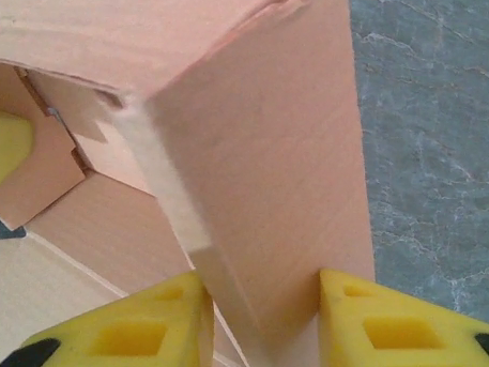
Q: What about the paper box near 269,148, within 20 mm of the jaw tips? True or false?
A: False.
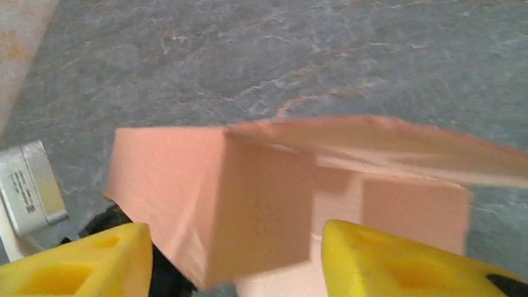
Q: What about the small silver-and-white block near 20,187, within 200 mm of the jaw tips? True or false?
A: True.
